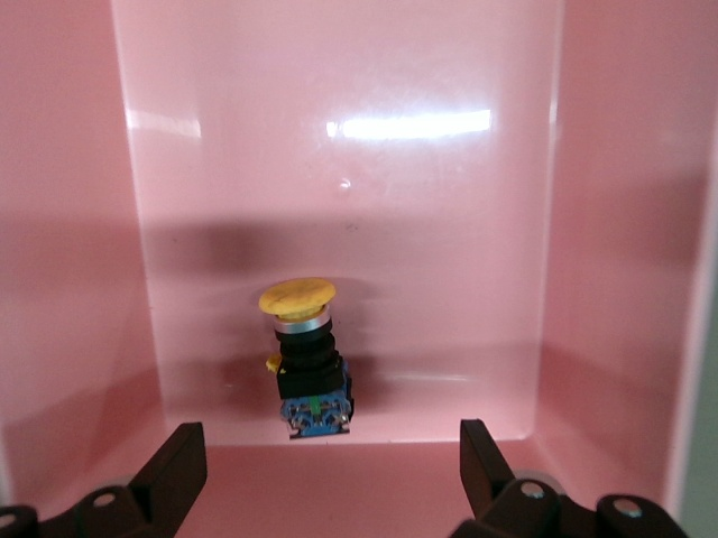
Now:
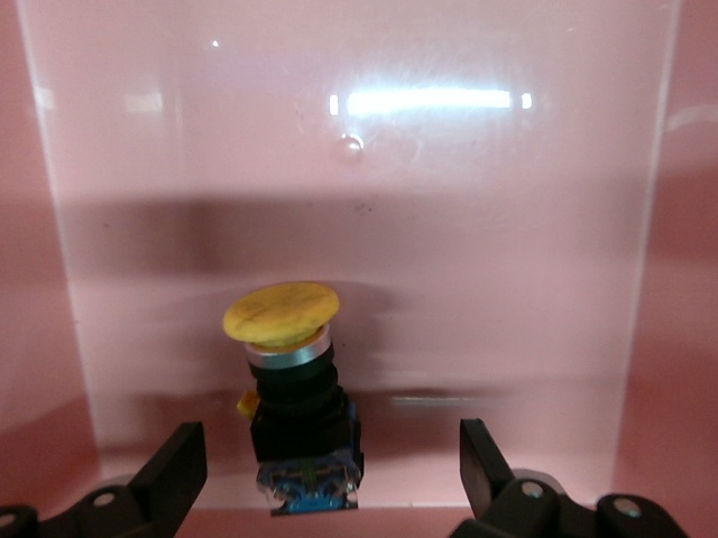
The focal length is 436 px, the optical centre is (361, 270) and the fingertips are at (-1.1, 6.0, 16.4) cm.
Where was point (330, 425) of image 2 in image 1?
[330, 373]
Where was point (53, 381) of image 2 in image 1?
[136, 351]
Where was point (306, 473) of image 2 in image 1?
[314, 408]
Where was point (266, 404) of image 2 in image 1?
[286, 359]
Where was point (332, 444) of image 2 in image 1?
[331, 386]
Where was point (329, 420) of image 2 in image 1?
[329, 370]
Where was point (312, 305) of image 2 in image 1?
[318, 291]
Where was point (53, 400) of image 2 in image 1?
[137, 363]
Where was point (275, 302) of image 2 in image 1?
[293, 290]
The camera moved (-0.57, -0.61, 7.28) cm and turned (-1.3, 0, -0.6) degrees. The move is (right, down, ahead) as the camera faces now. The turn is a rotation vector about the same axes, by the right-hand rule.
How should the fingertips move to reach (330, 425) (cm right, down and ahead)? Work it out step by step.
Match in image 1: (330, 373)
Lens distortion: small
With the camera's turn undone = (330, 373) rotated by (1.3, 0, 0.6) degrees = (329, 362)
Parallax in y = 362 - 425 = -63 px
Pixels from centre = 362 - 270 = 92 px
Depth = (focal length * move down - pixels from centre * move ahead) / parallax = (436 * (-0.61) - 92 * 7.28) / (-63) = (-265.96 - 669.76) / (-63) = -935.72 / (-63) = 14.9 cm
Right of the camera = (x - centre x) * depth / focal length = (330 - 361) * 14.9 / 436 = -1.1 cm
Down from the camera = (y - centre y) * depth / focal length = (425 - 270) * 14.9 / 436 = 5.3 cm
Offset = (right, down, depth) - fingertips = (-1.1, 5.3, 14.9) - (-1.1, 6.0, 16.4) = (0.0, -0.7, -1.5) cm
Between the fingers? yes
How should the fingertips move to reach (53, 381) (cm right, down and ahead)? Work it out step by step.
Match in image 1: (136, 351)
Lens distortion: small
With the camera's turn undone = (136, 351) rotated by (1.3, 0, 0.6) degrees = (136, 338)
Parallax in x = 136 - 53 = 83 px
Pixels from centre = 136 - 361 = -225 px
Depth = (focal length * move right - pixels from centre * move ahead) / parallax = (436 * (-0.57) - (-225) * 7.28) / 83 = (-248.52 - (-1638)) / 83 = 1389.48 / 83 = 16.7 cm
Right of the camera ~ -12.0 cm
Down from the camera ~ 4.3 cm
Offset = (right, down, depth) - fingertips = (-12.0, 4.3, 16.7) - (-1.1, 6.0, 16.4) = (-10.9, -1.7, 0.3) cm
Between the fingers? no
